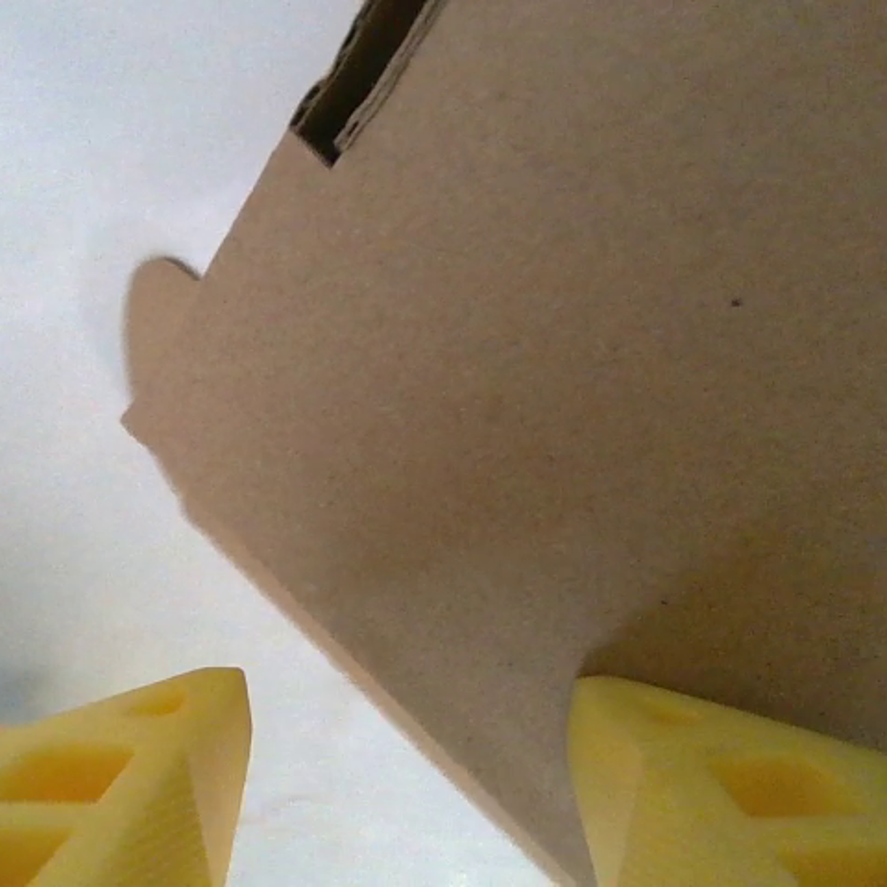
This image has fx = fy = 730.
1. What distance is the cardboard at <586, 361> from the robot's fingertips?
Estimated at 5.0 centimetres.
